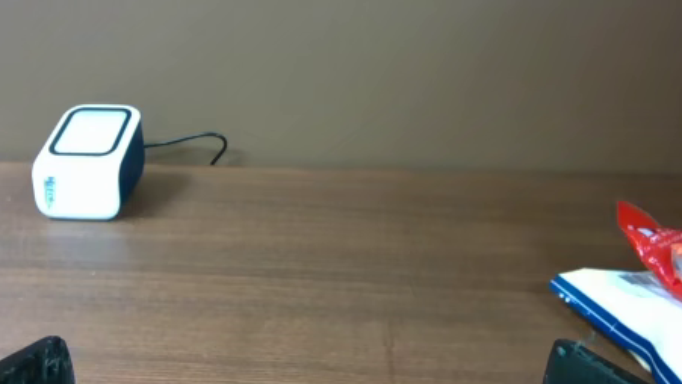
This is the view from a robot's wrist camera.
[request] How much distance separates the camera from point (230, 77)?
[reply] Close to 59 cm.
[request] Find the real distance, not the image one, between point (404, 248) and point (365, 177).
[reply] It's about 16 cm.
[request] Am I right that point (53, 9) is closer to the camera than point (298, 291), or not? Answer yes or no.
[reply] no
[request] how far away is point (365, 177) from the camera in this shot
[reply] 62 cm.
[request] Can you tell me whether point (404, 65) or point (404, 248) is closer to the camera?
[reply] The closer one is point (404, 248).
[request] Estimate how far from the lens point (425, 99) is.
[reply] Depth: 62 cm.
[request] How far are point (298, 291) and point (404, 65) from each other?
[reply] Estimated: 32 cm.
